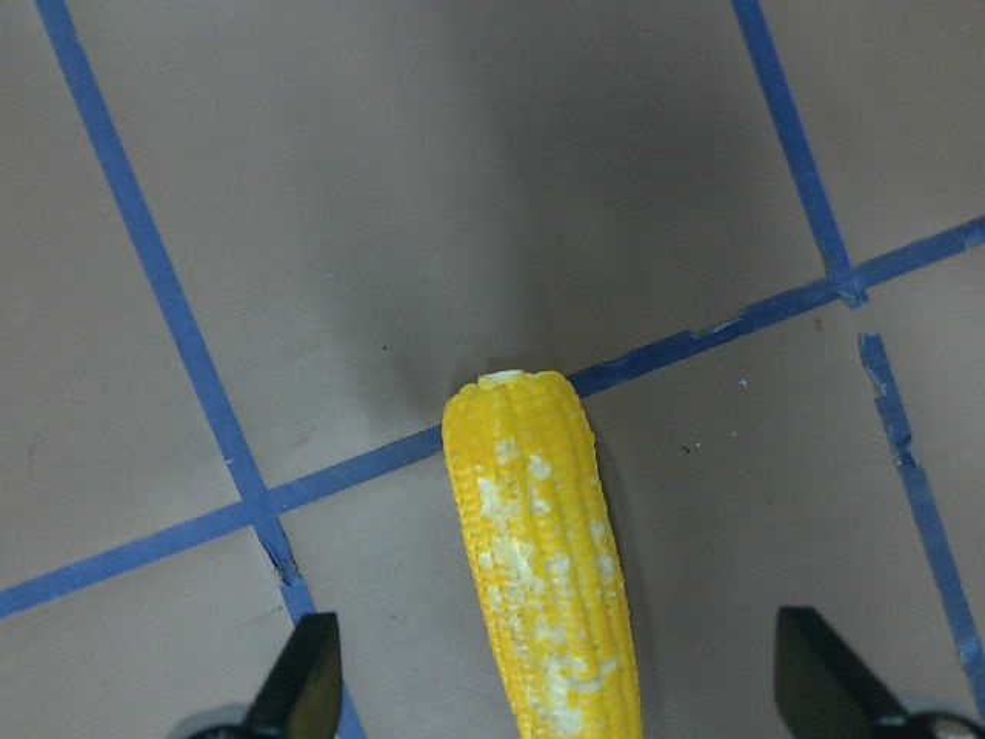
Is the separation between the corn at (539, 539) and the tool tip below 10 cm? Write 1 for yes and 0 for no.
1
